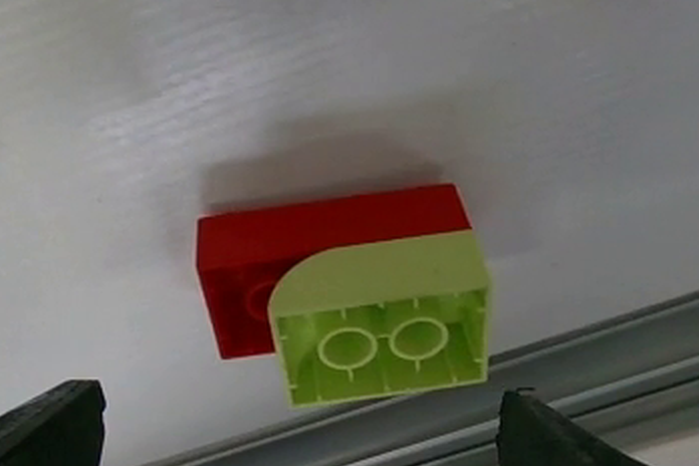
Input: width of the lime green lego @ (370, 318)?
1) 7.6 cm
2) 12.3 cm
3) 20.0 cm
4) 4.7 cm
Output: 4) 4.7 cm
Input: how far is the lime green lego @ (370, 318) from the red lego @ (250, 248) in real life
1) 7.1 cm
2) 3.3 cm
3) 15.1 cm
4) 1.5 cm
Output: 2) 3.3 cm
